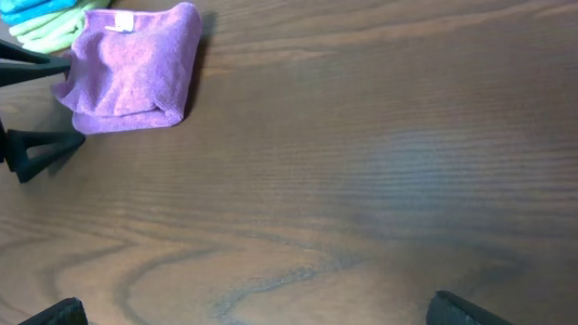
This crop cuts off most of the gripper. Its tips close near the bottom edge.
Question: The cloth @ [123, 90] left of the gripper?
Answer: yes

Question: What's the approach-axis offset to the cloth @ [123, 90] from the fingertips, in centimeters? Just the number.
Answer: 27.6

